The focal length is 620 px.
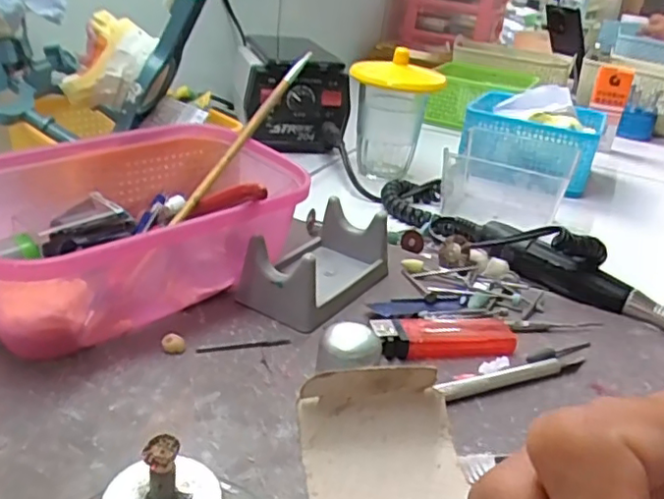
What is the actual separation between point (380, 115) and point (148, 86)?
0.225 meters

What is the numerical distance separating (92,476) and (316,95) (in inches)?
17.04

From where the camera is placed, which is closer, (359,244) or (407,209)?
(359,244)

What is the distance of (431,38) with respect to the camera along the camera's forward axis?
1117 millimetres

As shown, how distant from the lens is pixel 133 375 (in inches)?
11.31

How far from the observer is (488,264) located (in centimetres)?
41.5

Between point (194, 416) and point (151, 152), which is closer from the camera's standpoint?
point (194, 416)

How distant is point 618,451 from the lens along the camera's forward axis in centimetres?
11.7

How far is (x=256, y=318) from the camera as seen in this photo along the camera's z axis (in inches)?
13.48

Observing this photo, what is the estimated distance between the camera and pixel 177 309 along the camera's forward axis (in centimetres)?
34.0

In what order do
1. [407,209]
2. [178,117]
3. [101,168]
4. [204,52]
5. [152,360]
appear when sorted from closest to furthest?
[152,360], [101,168], [178,117], [407,209], [204,52]

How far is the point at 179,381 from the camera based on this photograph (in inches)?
11.34

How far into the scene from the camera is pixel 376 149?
22.32 inches

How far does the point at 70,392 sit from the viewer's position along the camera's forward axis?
0.894 ft

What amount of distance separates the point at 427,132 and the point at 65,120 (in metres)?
0.424

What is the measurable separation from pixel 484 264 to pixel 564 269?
0.051 meters

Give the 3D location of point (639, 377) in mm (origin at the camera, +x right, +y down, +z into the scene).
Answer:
(166, 69, 334)

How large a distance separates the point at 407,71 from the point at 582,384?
12.97 inches

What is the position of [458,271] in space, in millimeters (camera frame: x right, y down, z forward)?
(83, 15, 406)

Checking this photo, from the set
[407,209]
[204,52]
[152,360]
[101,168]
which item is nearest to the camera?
[152,360]

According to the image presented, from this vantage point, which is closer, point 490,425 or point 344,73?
point 490,425

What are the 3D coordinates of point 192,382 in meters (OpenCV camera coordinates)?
(-0.066, 0.062, 0.289)

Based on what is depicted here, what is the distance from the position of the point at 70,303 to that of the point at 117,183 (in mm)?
129
